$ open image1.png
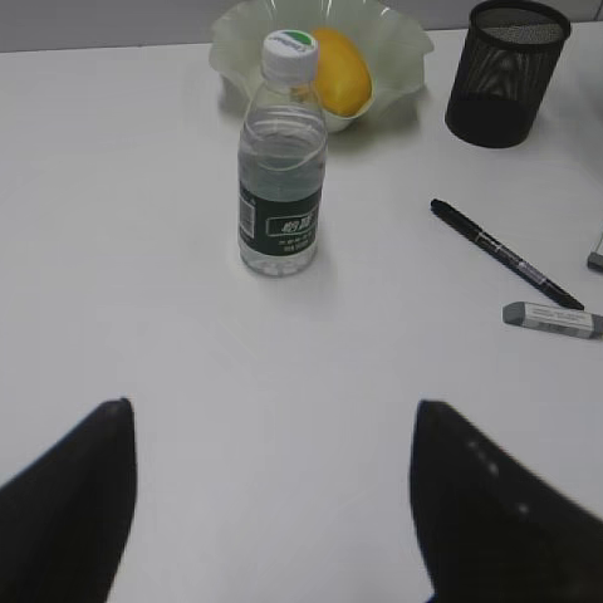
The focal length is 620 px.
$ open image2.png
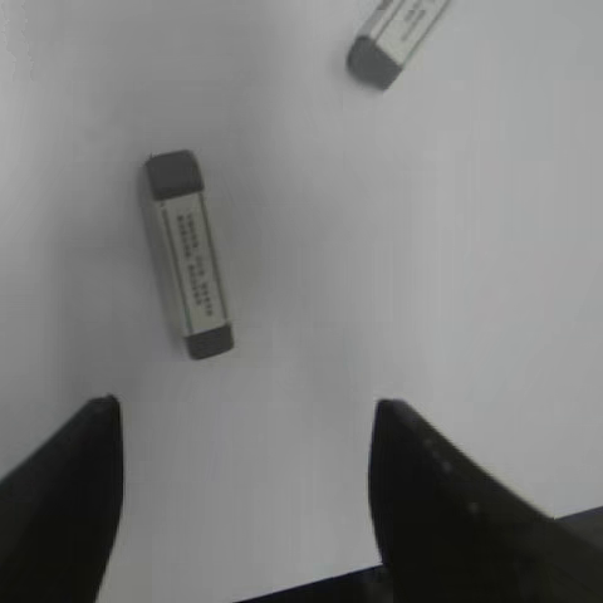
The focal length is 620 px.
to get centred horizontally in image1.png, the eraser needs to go left.
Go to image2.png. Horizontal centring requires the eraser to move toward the right.
